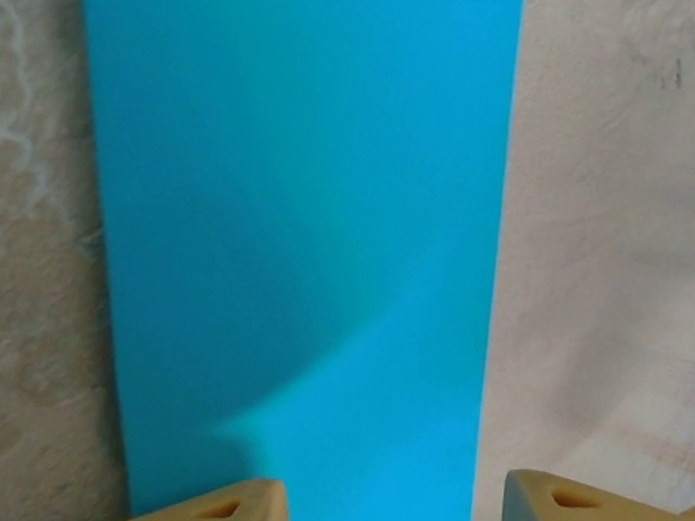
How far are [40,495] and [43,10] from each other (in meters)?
0.057

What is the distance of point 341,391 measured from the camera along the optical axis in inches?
4.50

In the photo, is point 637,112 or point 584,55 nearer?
point 584,55

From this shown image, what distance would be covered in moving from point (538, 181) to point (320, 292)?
0.261ft

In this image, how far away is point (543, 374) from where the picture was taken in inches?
7.37

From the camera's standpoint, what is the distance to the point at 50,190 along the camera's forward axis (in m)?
0.070

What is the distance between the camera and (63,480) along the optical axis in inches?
3.11

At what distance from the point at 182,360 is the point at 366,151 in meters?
0.046

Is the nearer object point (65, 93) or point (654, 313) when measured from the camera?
point (65, 93)

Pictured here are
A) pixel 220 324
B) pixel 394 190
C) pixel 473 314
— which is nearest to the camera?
pixel 220 324

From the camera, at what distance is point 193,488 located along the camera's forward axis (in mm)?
93

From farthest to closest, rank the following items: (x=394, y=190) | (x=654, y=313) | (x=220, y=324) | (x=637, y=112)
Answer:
(x=654, y=313) → (x=637, y=112) → (x=394, y=190) → (x=220, y=324)

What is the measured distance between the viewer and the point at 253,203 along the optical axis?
0.090 metres

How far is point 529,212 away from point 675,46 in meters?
0.108

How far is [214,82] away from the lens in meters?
0.081

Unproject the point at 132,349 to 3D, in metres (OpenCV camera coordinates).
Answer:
(-0.028, 0.012, 0.081)

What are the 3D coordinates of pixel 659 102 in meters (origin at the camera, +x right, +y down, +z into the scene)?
(0.112, -0.056, 0.212)

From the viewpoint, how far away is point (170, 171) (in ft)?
0.260

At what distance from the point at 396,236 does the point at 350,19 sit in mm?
39

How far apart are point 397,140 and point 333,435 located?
2.21 inches

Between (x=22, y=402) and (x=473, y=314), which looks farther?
(x=473, y=314)

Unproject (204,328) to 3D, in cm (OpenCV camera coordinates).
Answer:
(-2.0, 1.0, 8.8)

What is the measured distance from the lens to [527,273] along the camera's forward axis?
0.164m
